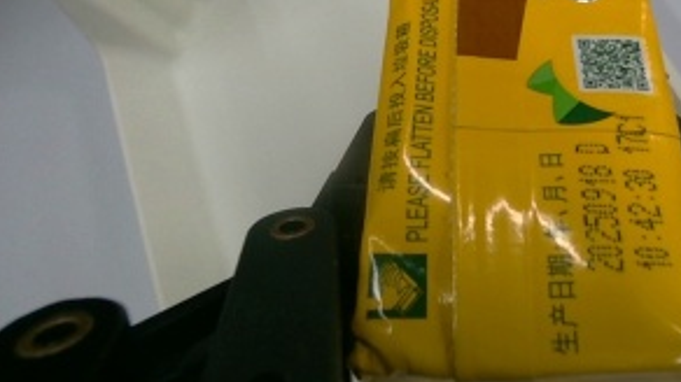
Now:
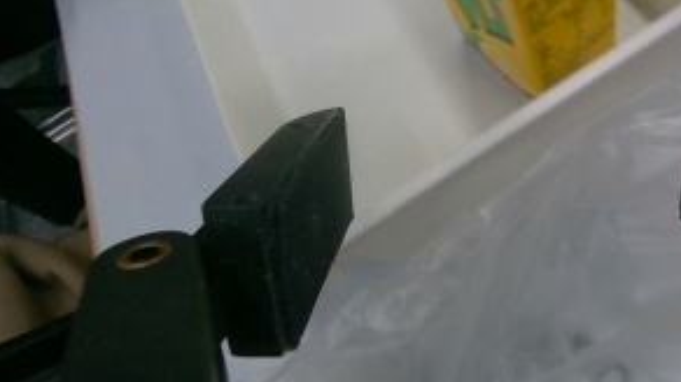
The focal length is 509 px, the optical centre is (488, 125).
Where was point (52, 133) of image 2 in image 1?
out of view
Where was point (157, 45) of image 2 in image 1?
[89, 171]
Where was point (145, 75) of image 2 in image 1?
[72, 211]
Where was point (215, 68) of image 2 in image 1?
[161, 262]
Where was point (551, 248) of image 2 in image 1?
out of view
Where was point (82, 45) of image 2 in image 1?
out of view
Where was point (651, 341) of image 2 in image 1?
out of view
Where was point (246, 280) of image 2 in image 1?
on the gripper
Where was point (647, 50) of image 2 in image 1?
out of view
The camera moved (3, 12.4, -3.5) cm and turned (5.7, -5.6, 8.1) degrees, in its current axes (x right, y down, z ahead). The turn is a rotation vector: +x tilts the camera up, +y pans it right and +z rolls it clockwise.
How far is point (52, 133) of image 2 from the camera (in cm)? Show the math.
Same point in image 1: out of view, so can't triangulate
Depth: about 120.0 cm
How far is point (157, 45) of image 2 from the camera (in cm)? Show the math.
Same point in image 1: (89, 171)
Lens distortion: small
With the camera's turn undone = (89, 171) rotated by (-5.7, 5.6, -8.1) degrees = (170, 268)
Shift in y = 268 - 45 = 223 px
Pixels from centre = 268 - 125 = 143 px
Depth = (focal length * move down - pixels from centre * move ahead) / shift = (509 * 12.4 - 143 * (-3.5)) / 223 = (6311.6 - (-500.5)) / 223 = 6812.1 / 223 = 30.5 cm
